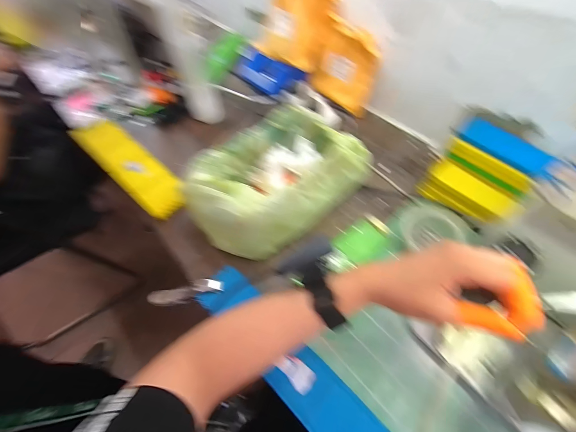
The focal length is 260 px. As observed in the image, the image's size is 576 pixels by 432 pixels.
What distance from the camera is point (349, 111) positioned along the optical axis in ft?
2.21

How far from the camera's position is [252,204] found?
1.264ft

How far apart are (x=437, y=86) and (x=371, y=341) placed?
0.51 metres

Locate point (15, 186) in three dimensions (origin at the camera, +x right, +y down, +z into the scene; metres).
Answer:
(-0.701, -0.076, 0.670)

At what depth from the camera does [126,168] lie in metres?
0.53

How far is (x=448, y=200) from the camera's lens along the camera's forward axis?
48.9 cm

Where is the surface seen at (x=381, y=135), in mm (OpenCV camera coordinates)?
(224, -192, 635)

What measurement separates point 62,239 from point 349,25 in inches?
39.83

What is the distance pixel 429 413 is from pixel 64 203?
1.03m

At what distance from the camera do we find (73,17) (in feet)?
2.36

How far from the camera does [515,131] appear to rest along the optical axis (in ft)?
1.59

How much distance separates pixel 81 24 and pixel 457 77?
0.95 metres

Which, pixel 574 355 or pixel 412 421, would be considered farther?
pixel 412 421

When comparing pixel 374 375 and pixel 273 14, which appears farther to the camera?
pixel 273 14

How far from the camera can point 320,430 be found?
309 mm

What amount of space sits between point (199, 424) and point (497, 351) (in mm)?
378

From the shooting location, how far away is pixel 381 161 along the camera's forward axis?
592 mm

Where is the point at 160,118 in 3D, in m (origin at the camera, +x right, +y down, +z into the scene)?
(-0.308, -0.235, 0.635)

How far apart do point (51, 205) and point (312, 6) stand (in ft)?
2.91

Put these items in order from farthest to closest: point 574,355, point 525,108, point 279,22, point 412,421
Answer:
point 279,22
point 525,108
point 412,421
point 574,355

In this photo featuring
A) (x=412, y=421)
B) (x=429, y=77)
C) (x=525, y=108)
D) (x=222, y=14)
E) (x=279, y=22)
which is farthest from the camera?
(x=222, y=14)

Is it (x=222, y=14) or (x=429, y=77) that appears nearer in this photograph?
(x=429, y=77)

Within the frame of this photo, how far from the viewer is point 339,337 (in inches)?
14.66
